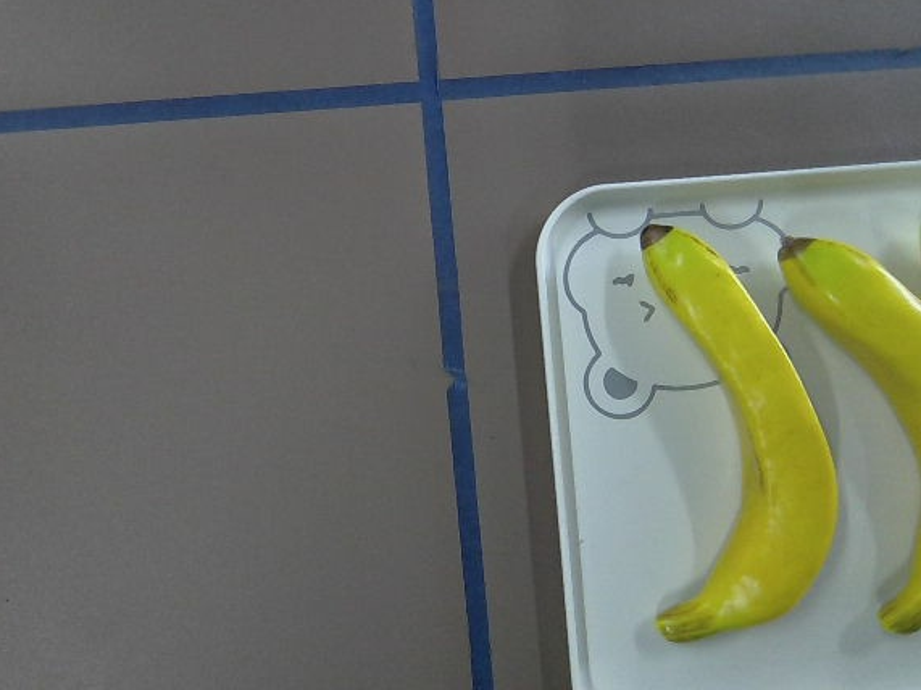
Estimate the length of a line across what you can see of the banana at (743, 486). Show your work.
Physical span ≈ 16.2 cm
Edge pixels: (734, 274), (749, 625)
Span in pixels = sqrt((749 - 734)^2 + (625 - 274)^2) = 351 px
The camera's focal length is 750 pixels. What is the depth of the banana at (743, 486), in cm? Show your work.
Distance from the camera = focal length * physical span / span in pixels = 750 * 16.2 / 351 = 34.6 cm
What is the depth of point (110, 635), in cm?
34.4
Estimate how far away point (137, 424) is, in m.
0.344
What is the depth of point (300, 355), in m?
0.349
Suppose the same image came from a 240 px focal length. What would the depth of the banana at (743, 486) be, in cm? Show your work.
Distance from the camera = focal length * physical span / span in pixels = 240 * 16.2 / 351 = 11.1 cm
